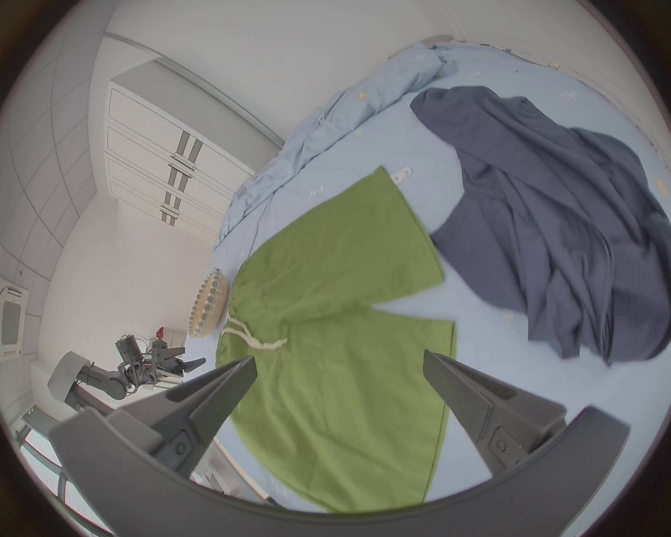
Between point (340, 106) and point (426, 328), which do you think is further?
point (340, 106)

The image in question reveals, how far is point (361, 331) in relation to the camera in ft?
0.685

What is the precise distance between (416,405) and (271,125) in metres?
1.927

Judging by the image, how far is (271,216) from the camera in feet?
1.918

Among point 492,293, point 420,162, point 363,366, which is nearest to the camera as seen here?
point 492,293

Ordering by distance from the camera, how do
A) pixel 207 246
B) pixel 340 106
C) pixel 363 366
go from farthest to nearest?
1. pixel 207 246
2. pixel 340 106
3. pixel 363 366

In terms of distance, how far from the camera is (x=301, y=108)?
3.829 ft

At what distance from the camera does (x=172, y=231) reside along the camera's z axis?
5.967ft

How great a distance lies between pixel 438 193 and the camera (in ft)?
0.700

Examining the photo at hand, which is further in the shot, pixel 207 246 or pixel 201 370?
pixel 207 246

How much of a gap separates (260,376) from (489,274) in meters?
0.367

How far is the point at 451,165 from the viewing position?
0.701 feet

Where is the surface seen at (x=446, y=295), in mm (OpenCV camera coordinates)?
(112, 27, 164)

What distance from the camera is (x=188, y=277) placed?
2.253 metres

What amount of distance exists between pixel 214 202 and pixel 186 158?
506 mm

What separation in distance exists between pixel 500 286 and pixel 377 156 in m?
0.332

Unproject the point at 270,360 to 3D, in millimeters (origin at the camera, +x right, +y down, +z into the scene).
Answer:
(-113, 161, 288)

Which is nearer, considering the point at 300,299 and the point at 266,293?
the point at 300,299

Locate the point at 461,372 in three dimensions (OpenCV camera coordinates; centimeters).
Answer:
(5.5, 4.5, 6.2)

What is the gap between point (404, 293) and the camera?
0.611ft

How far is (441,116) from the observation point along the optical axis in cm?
23.1

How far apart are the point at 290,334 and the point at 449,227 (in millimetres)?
276

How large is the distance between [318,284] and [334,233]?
103mm
